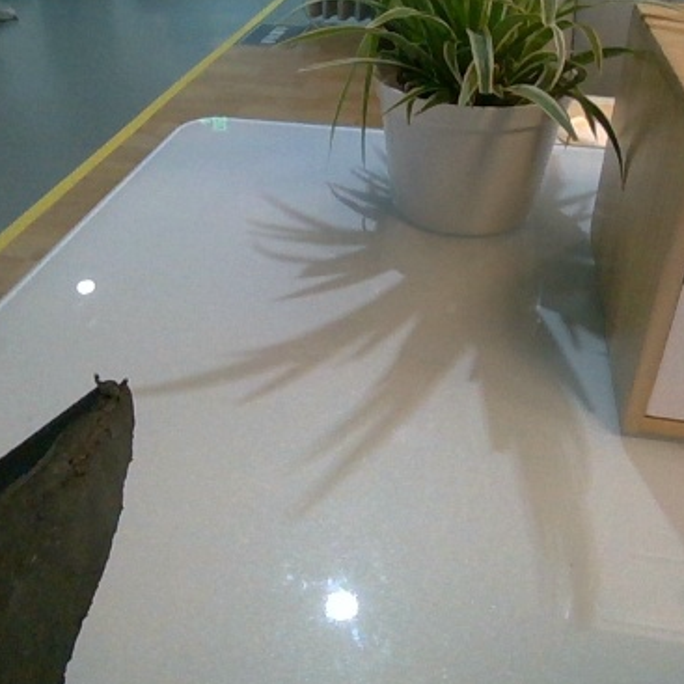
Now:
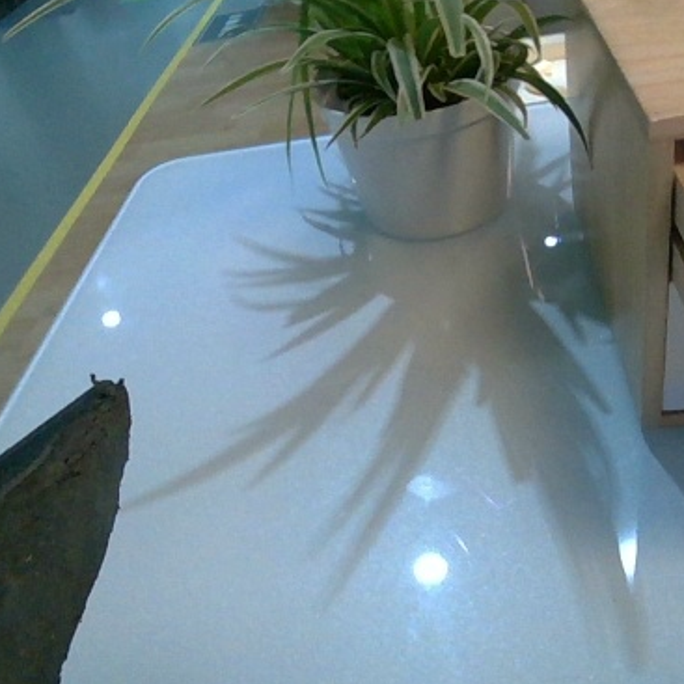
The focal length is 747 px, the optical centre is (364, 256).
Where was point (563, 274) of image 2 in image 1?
[570, 290]
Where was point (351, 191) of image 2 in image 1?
[381, 178]
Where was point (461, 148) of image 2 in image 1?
[502, 150]
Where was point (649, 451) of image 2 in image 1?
[624, 450]
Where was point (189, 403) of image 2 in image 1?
[193, 322]
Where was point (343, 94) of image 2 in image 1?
[402, 79]
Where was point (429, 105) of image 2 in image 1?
[486, 100]
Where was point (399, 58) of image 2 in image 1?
[477, 40]
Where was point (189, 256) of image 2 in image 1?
[215, 200]
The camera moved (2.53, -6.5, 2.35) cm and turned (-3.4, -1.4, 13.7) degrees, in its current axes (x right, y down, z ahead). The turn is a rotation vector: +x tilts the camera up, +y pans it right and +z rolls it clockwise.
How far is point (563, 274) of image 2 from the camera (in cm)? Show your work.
Same point in image 1: (570, 290)
Lens distortion: small
Corrected for the turn = (570, 290) rotated by (3.4, 1.4, -13.7) degrees = (587, 194)
Parallax in y = 194 − 274 = -80 px
Pixels from centre = 194 − 256 = -62 px
Depth = (focal length × move down − pixels from centre × move ahead) / parallax = (747 × (-6.5) − (-62) × 2.35) / (-80) = (-4855.5 − (-145.7)) / (-80) = -4709.8 / (-80) = 58.9 cm
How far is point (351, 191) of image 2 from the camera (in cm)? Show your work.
Same point in image 1: (381, 178)
Lens distortion: small
Corrected for the turn = (381, 178) rotated by (3.4, 1.4, -13.7) degrees = (375, 129)
Parallax in y = 129 − 191 = -62 px
Pixels from centre = 129 − 256 = -127 px
Depth = (focal length × move down − pixels from centre × move ahead) / parallax = (747 × (-6.5) − (-127) × 2.35) / (-62) = (-4855.5 − (-298.45)) / (-62) = -4557.05 / (-62) = 73.5 cm
